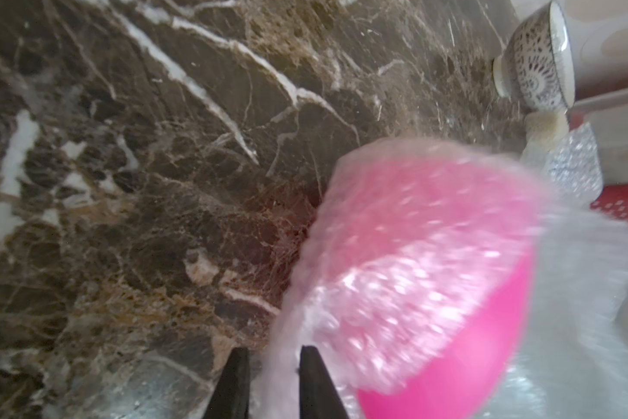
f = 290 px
The along-axis distance from the fingertips to the bubble wrap @ (x=569, y=165) works out to 24 cm.
With respect to the gripper tips, the lateral displacement of the bubble wrap @ (x=569, y=165) is 33 cm right.
